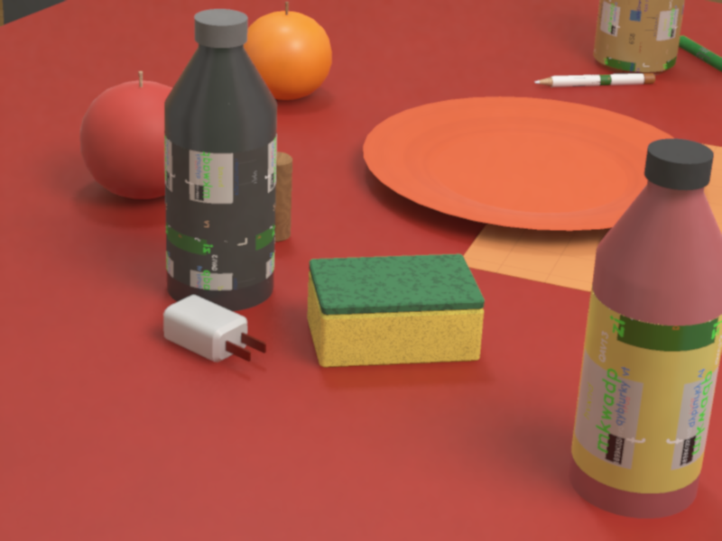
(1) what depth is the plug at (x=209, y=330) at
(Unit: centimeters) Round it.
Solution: 88
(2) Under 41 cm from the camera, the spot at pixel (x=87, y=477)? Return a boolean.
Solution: False
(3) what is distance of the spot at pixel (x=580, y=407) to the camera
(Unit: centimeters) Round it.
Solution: 77
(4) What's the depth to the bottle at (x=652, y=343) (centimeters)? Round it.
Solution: 73
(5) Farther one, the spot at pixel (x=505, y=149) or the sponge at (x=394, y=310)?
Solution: spot at pixel (x=505, y=149)
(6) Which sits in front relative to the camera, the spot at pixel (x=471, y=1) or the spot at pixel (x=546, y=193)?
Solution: spot at pixel (x=546, y=193)
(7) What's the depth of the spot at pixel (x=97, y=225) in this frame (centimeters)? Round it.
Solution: 104
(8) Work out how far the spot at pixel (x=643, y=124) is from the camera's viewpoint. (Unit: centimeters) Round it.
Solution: 120
